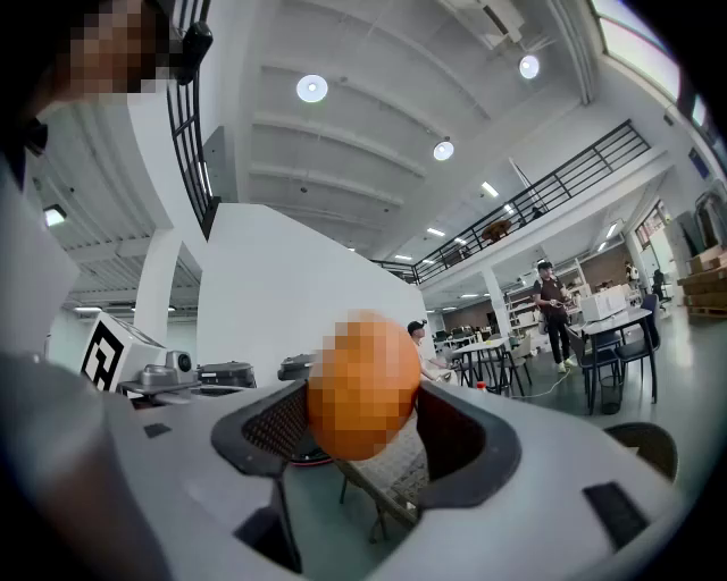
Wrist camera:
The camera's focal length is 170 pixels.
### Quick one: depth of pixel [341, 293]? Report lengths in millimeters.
Depth: 2567 millimeters.

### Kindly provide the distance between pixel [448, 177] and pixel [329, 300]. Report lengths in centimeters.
Just about 511.2 centimeters.

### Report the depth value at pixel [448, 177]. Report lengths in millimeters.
4337 millimeters from the camera.

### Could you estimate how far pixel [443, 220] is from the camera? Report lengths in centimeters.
I'd estimate 629.1 centimeters.

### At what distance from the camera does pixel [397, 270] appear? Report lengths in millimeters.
Depth: 6065 millimeters.

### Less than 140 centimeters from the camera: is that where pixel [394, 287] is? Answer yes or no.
No.

